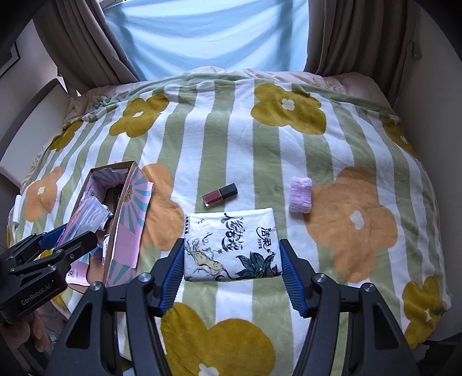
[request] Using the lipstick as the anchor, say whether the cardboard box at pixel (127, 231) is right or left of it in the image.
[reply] left
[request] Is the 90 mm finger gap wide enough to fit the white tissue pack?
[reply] yep
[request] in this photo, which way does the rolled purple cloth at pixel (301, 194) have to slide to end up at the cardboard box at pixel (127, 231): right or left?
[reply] left
